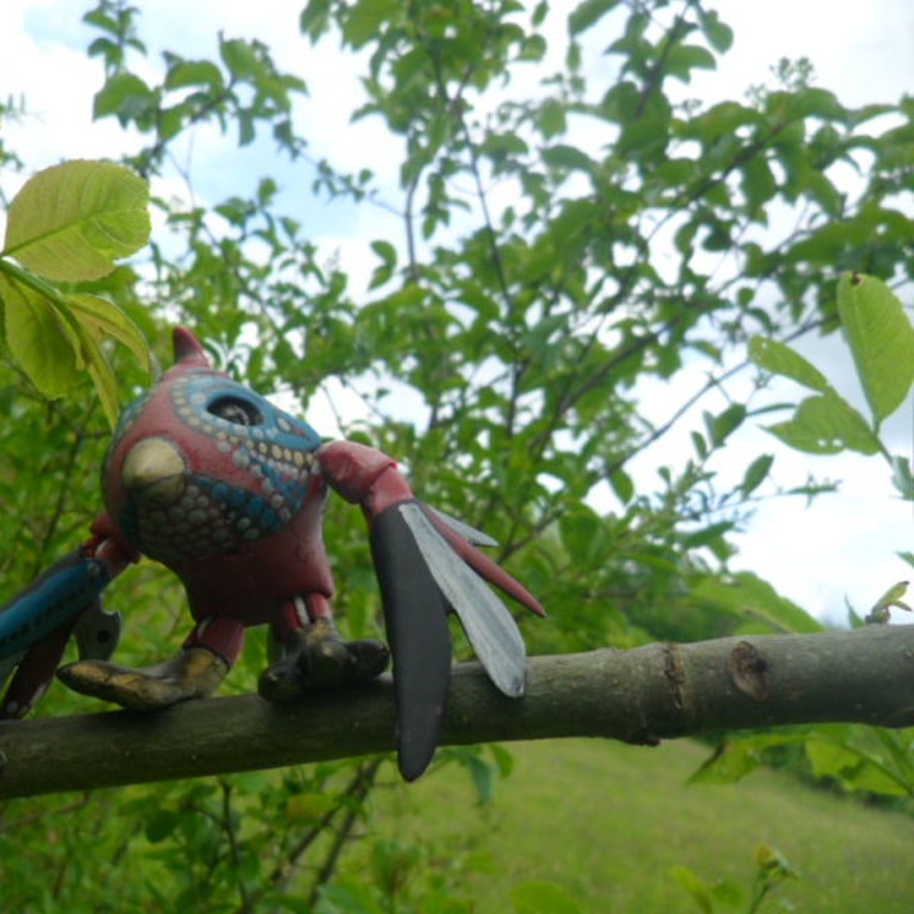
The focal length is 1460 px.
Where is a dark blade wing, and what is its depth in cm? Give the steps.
Position in the image: (413, 635)
Edges: (398, 504), (422, 773)
Span in the image = sqrt((422 - 398)^2 + (773 - 504)^2) = 270 px
Actual span: about 5.8 cm
Distance = focal length * actual span / span in the image = 1460 * 5.8 / 270 = 31.4 cm
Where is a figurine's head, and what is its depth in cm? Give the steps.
Position in the image: (203, 462)
Edges: (105, 492), (313, 431)
Span in the image = sqrt((313 - 105)^2 + (492 - 431)^2) = 217 px
Actual span: about 5.2 cm
Distance = focal length * actual span / span in the image = 1460 * 5.2 / 217 = 35.0 cm
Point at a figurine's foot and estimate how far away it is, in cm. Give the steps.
Position in the image: (148, 680)
Edges: (64, 684), (227, 672)
Span in the image = sqrt((227 - 64)^2 + (684 - 672)^2) = 163 px
Actual span: about 3.9 cm
Distance = focal length * actual span / span in the image = 1460 * 3.9 / 163 = 34.9 cm
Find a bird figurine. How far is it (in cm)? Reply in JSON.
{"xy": [241, 570], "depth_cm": 36.9}
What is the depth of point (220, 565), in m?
0.369
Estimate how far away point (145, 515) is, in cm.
34.9
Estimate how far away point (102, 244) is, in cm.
31.4
